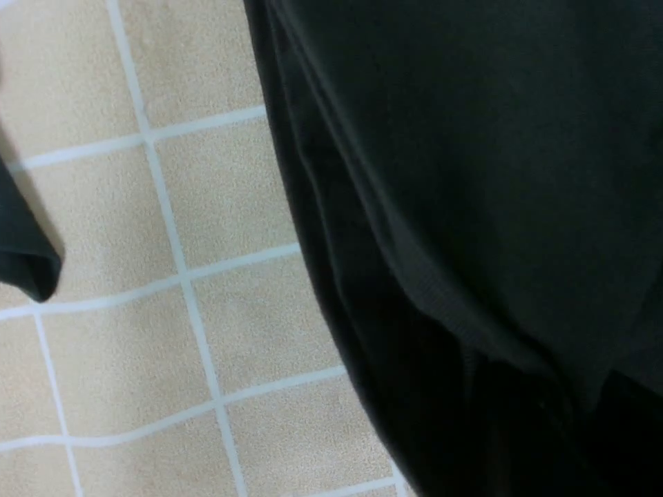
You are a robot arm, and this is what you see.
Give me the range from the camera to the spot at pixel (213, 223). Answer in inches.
6.7
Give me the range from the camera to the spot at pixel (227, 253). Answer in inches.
6.8
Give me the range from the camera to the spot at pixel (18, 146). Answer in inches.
6.3
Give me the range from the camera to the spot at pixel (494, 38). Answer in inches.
5.9
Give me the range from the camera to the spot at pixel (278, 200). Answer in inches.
6.7
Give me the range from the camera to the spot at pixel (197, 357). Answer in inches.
7.0
